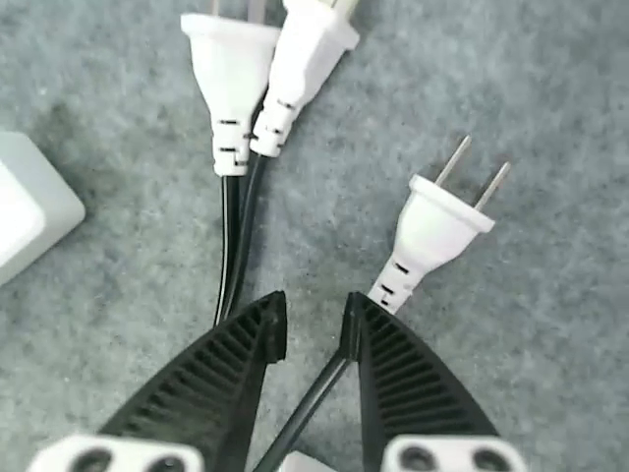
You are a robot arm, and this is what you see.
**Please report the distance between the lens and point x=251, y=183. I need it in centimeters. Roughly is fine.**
about 13 cm

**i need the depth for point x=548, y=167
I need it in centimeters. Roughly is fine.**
about 13 cm

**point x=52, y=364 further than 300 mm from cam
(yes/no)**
no

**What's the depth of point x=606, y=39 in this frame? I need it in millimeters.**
about 130 mm

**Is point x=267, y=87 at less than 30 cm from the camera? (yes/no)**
yes

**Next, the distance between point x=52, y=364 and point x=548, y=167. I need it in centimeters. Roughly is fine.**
about 17 cm

